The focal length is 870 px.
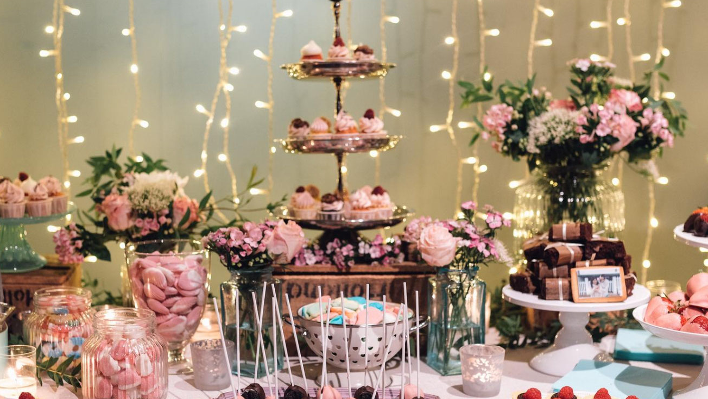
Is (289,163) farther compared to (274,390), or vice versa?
(289,163)

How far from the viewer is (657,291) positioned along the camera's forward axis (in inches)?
112

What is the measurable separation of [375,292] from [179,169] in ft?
4.06

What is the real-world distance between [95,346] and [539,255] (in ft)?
3.62

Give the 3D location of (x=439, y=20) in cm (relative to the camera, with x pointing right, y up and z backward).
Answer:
(32, 67, -332)

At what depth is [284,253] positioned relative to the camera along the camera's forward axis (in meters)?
2.21

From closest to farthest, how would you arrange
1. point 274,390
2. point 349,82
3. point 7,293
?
point 274,390 < point 7,293 < point 349,82

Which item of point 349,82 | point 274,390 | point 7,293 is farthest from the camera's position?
point 349,82

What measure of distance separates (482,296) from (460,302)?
7 cm

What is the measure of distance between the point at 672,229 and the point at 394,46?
1284 millimetres

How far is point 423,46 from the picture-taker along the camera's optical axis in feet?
10.9

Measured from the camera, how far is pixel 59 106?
10.7ft

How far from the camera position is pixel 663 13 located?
131 inches

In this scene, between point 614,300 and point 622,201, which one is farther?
point 622,201

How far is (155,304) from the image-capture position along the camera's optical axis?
2215mm

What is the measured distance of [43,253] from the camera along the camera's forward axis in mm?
3372

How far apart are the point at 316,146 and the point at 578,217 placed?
83cm

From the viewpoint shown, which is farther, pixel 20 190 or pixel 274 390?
pixel 20 190

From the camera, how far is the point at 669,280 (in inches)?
133

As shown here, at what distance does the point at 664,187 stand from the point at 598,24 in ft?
2.19

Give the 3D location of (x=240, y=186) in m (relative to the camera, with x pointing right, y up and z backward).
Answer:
(-0.44, 0.05, -3.35)

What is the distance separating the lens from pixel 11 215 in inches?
99.0

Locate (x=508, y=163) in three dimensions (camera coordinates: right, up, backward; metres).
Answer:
(0.59, 0.14, -3.40)
